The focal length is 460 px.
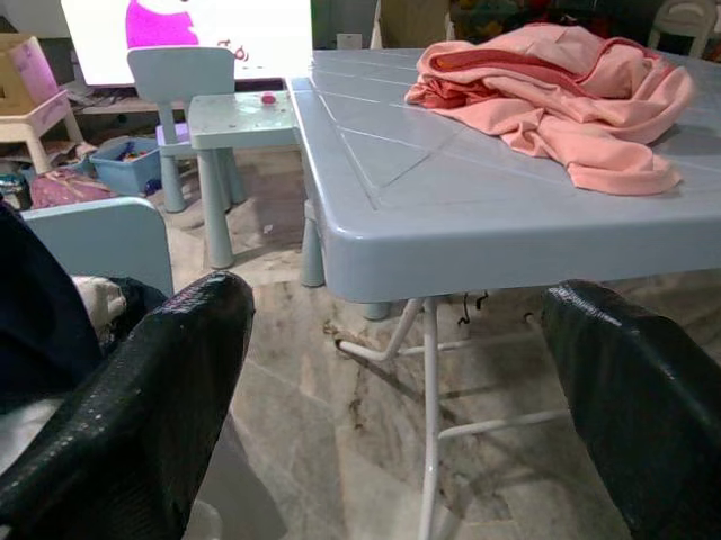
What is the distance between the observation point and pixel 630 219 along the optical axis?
0.815 feet

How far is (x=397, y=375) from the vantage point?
111.6 cm

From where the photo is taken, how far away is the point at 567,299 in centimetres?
9.1

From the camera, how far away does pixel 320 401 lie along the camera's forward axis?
1050 mm

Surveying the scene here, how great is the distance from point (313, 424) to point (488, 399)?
411mm

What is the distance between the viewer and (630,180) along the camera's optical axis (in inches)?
11.06

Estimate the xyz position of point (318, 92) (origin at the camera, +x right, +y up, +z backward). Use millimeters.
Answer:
(-49, 194, -510)

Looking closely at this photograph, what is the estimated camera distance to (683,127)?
0.40 metres

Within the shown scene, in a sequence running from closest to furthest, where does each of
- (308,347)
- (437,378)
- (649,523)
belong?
(649,523)
(437,378)
(308,347)

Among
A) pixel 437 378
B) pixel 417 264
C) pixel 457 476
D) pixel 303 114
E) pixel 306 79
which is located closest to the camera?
pixel 417 264

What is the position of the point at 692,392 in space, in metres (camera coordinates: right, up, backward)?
(0.045, -0.017, -0.061)

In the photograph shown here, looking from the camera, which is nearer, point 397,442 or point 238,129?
point 397,442

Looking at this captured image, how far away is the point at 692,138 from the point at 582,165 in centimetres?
13.6

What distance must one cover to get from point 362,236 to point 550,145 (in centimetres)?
19.5

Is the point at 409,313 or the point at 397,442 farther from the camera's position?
the point at 397,442

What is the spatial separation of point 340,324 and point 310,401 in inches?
10.60

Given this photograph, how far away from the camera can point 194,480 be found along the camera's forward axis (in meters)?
0.07

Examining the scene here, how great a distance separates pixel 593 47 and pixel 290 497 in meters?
0.87

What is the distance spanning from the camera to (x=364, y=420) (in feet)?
3.31

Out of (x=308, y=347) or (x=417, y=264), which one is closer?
(x=417, y=264)

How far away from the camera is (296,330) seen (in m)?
1.25

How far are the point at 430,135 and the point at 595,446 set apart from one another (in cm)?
31.5

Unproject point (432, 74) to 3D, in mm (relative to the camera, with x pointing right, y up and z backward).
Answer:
(70, 186, -443)
